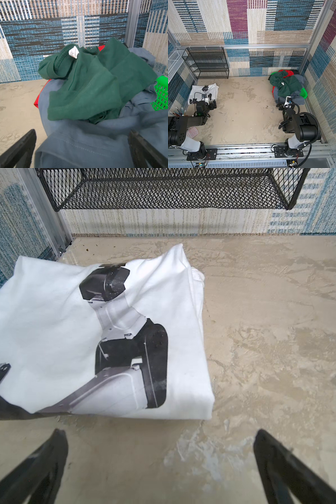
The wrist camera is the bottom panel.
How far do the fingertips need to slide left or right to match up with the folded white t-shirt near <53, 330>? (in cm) For the folded white t-shirt near <53, 330>: 10.8 centimetres to the left.
